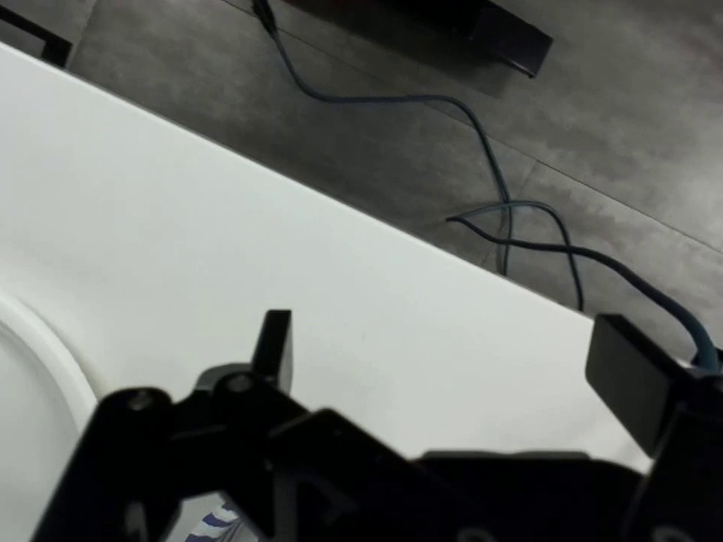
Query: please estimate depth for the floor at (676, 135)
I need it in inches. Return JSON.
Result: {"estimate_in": 45.9}
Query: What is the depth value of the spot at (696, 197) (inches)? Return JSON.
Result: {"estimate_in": 46.9}
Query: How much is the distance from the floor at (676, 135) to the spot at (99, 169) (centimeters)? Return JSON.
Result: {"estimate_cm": 120.6}
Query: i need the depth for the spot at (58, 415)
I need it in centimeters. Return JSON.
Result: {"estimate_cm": 28.4}
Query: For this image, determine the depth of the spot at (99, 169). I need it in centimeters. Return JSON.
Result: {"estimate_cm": 26.8}
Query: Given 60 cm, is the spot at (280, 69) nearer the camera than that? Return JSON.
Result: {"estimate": false}
